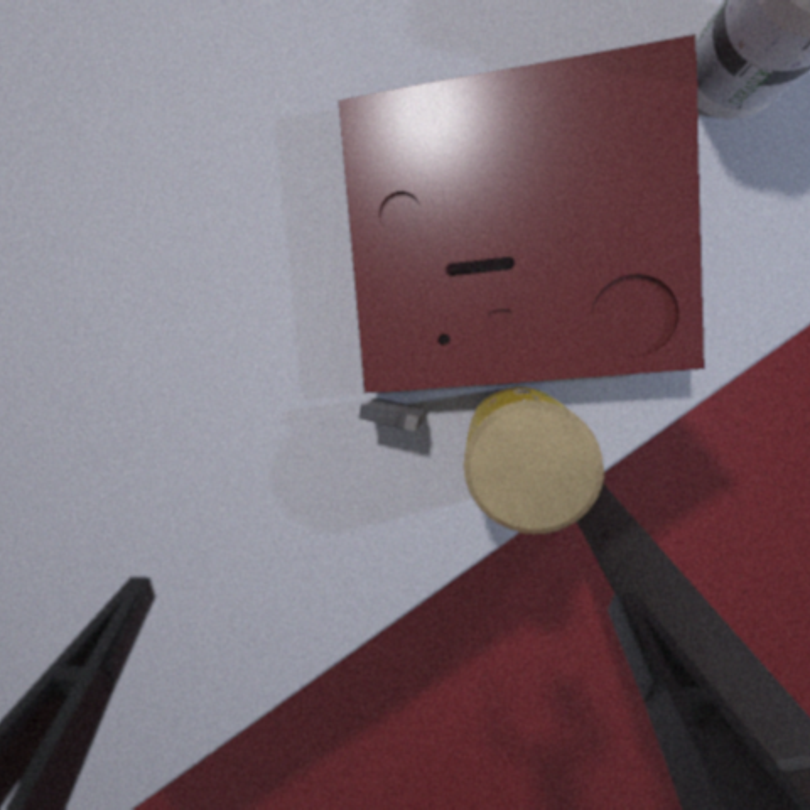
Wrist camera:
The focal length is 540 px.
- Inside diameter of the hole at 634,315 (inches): 2.0
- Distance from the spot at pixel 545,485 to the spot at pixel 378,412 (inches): 4.8
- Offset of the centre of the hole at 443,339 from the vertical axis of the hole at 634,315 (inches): 4.7
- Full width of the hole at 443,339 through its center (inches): 0.3
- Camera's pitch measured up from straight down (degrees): 10
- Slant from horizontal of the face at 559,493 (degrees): 0
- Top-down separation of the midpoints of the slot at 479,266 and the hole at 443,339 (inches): 2.1
